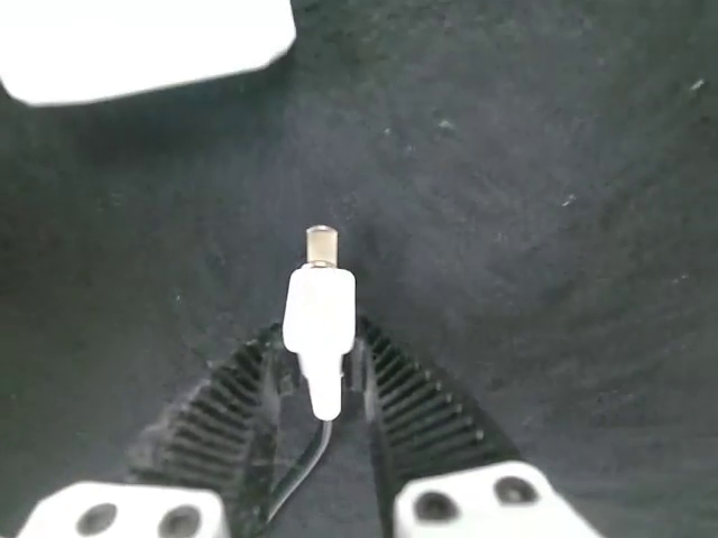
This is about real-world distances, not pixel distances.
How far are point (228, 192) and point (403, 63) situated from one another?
0.051 metres

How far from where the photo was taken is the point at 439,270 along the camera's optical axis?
0.432 feet

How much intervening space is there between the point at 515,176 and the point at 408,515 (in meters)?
0.080

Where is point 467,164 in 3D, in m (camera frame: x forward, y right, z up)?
(0.120, 0.027, 0.023)

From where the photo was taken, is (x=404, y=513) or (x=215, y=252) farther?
(x=215, y=252)

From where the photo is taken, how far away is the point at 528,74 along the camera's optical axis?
0.112 metres

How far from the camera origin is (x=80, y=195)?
125mm

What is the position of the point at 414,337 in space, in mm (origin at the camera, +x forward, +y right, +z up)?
(140, 17, -21)

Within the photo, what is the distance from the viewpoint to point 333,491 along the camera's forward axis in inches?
6.45

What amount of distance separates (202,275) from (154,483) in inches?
2.50

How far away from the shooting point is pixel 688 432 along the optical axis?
15.2cm

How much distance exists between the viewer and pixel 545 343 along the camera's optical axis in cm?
14.0

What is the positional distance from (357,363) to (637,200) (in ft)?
0.255

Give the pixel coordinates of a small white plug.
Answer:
(320,303)

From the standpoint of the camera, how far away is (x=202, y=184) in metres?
0.124

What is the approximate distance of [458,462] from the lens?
84mm

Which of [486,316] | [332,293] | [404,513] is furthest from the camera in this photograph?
[486,316]

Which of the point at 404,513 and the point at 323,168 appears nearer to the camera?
the point at 404,513
